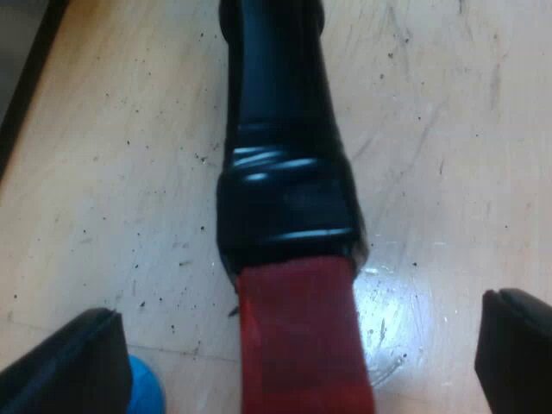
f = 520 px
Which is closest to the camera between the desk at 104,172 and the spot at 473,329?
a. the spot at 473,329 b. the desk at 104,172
a. the spot at 473,329
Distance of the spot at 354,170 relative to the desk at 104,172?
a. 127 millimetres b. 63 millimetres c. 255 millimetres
a. 127 millimetres
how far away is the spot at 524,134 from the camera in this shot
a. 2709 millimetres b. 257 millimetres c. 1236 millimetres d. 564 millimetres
b. 257 millimetres
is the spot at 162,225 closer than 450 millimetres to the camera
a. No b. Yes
b. Yes
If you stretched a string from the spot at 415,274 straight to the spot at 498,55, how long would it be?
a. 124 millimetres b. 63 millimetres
a. 124 millimetres
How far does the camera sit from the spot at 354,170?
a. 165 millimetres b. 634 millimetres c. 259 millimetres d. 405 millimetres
c. 259 millimetres
